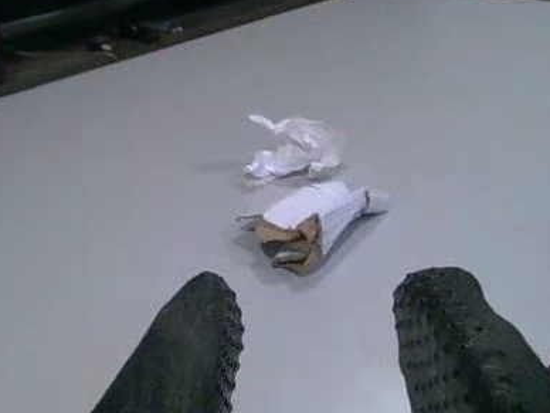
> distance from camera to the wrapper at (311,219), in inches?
13
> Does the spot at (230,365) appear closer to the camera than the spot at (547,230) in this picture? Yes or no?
yes
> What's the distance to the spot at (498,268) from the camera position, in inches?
13
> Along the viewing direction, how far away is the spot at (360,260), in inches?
14
